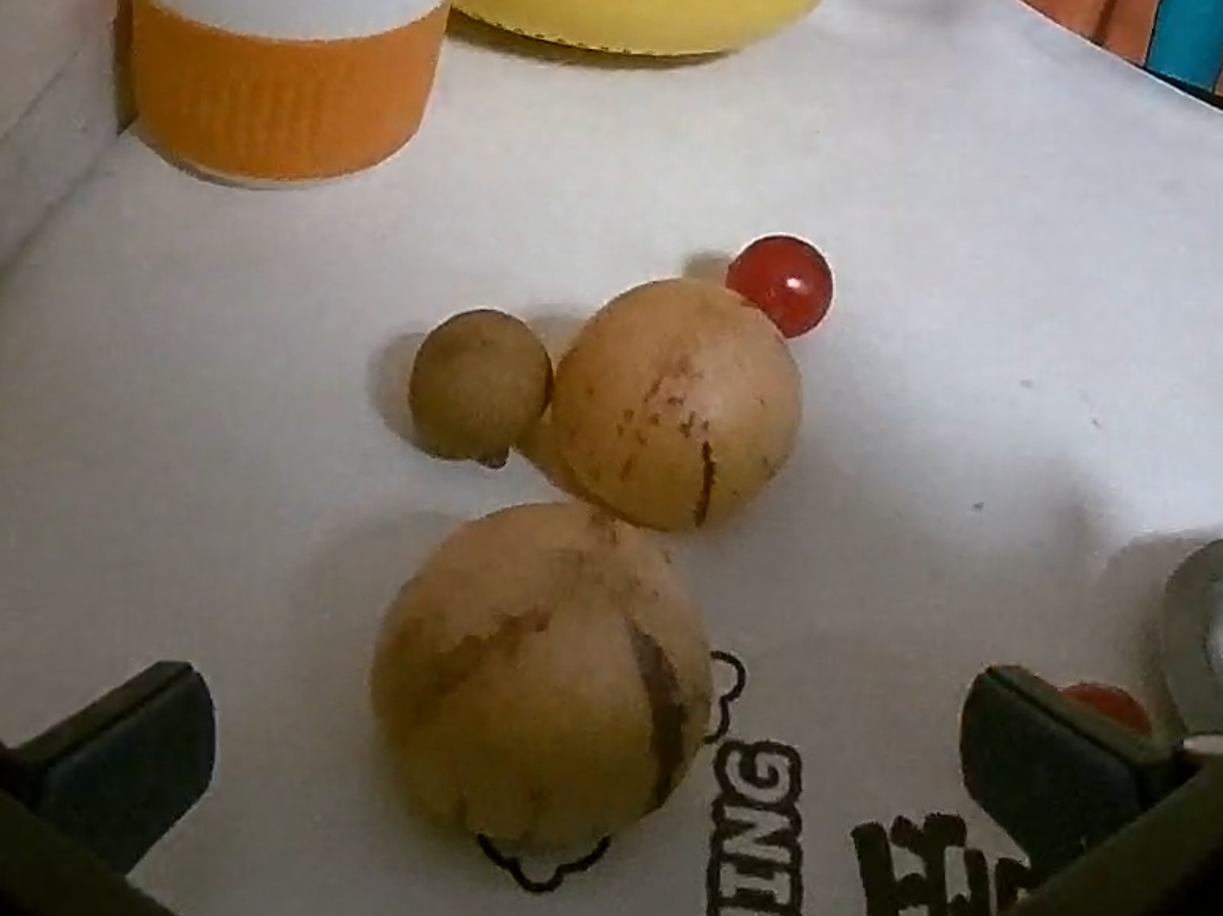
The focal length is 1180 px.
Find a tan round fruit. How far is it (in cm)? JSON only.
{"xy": [545, 653], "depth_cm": 14.4}
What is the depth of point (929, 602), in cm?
21.7
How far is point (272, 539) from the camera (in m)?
0.196
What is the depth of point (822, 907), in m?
0.165
